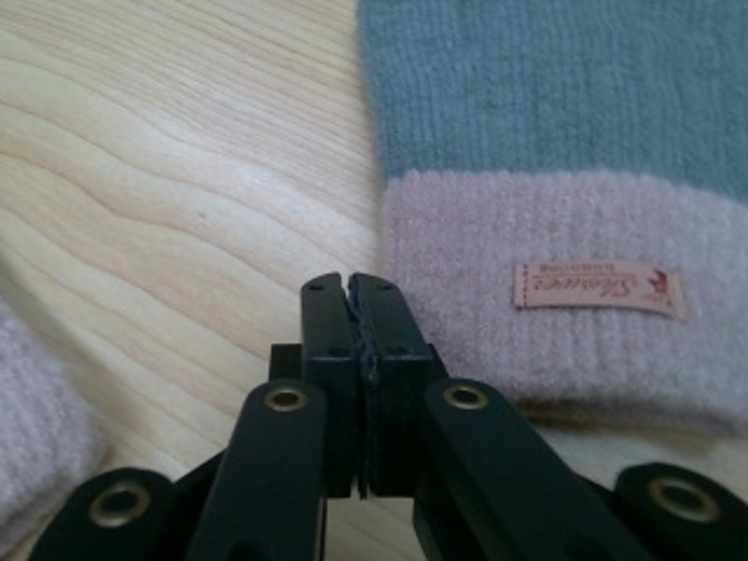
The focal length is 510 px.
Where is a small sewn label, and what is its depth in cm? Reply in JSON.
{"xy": [597, 288], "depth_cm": 11.0}
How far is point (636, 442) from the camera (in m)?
0.109
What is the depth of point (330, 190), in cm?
13.6
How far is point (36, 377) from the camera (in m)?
0.111
